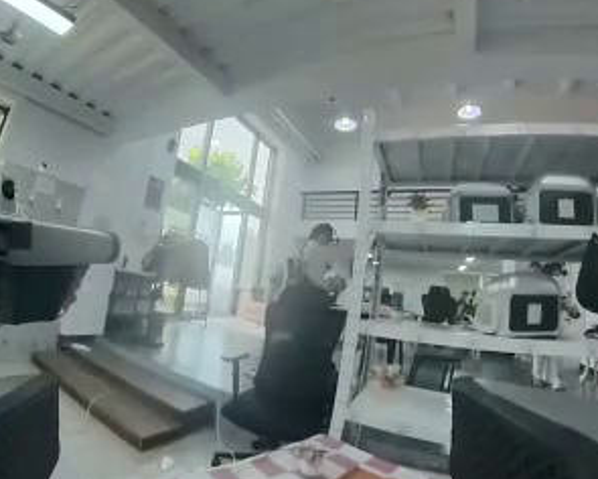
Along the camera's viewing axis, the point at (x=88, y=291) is 2769 mm out.
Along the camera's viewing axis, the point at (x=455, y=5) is 1464 mm out.
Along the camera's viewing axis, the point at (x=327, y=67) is 2146 mm out.
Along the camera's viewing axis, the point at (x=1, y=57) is 1884 mm out.
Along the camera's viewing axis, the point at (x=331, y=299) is 1905 mm out.
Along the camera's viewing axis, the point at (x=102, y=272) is 2928 mm out.
